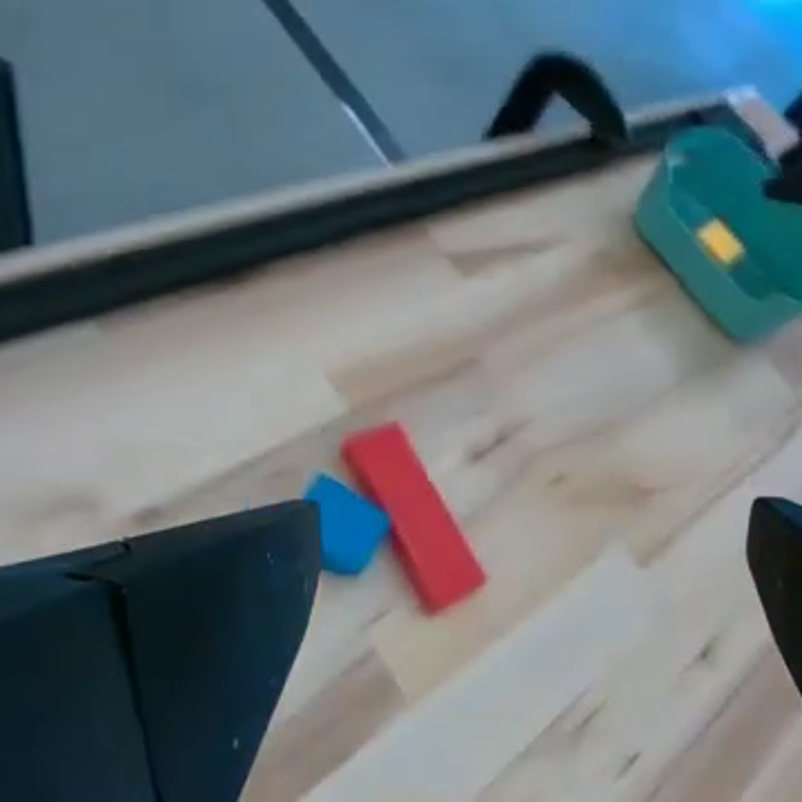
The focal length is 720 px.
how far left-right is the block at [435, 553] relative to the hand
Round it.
3 cm to the left
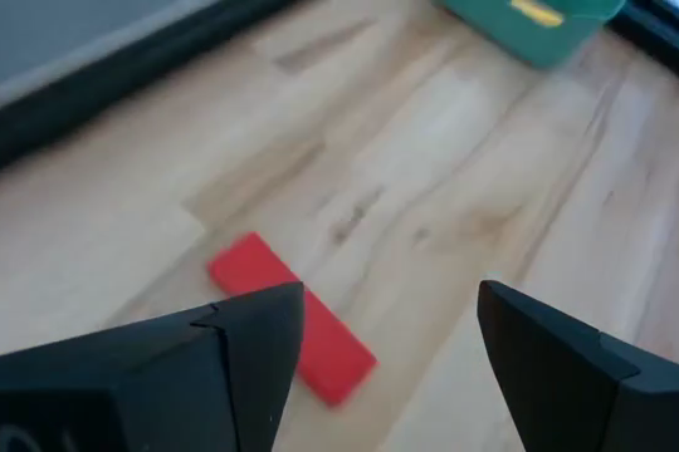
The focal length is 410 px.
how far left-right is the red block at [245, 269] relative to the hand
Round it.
6 cm to the left
